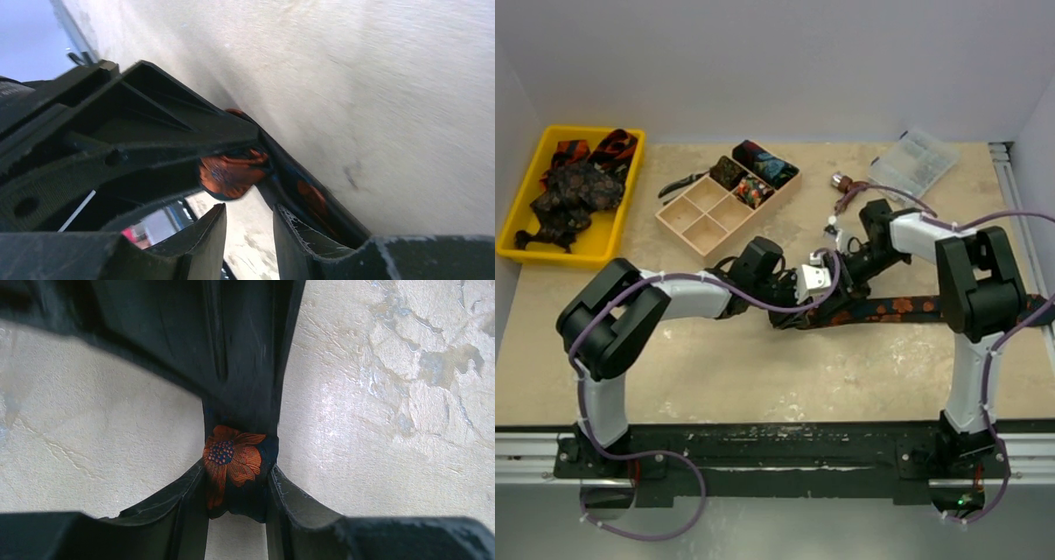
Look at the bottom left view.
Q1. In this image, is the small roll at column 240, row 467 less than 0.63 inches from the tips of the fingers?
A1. no

